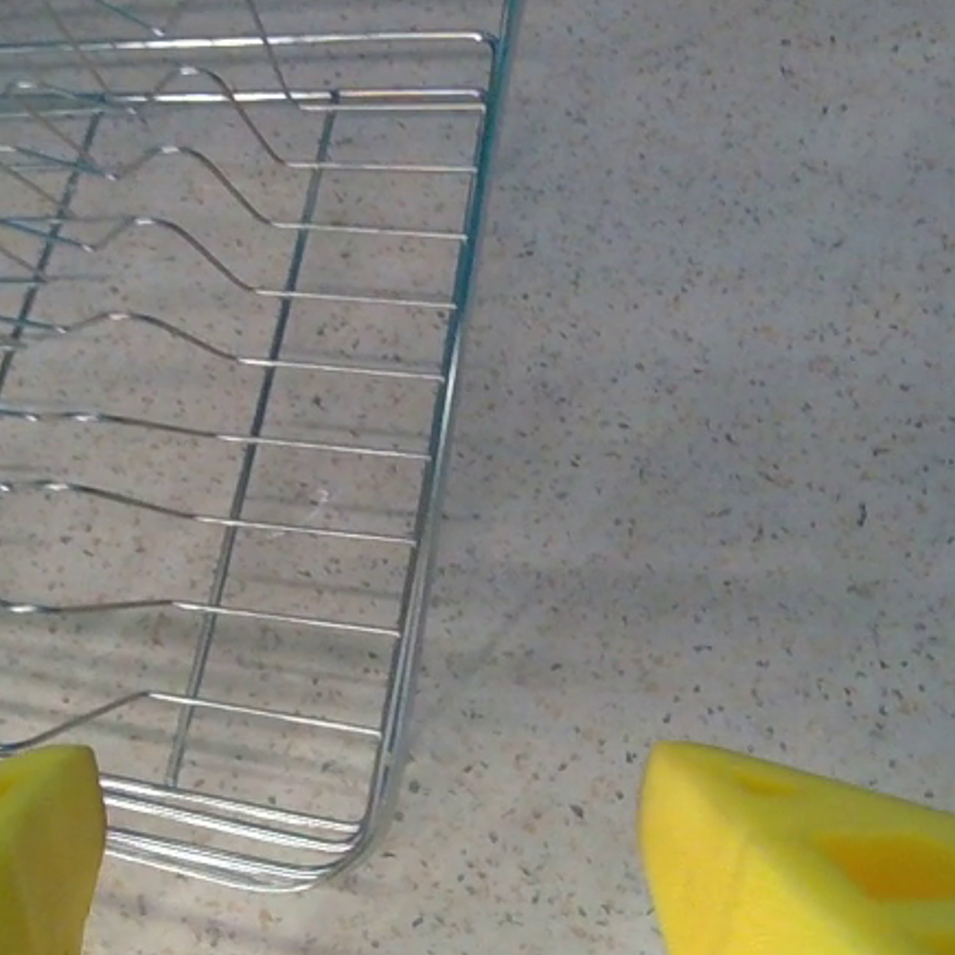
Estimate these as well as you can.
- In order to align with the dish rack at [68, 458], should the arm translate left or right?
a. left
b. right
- a
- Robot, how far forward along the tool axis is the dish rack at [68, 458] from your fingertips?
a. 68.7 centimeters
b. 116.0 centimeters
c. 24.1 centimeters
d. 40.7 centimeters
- c
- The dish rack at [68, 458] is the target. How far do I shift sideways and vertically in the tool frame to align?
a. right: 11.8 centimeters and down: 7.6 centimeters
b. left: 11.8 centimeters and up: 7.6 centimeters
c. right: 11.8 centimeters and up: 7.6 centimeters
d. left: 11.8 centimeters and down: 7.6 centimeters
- d
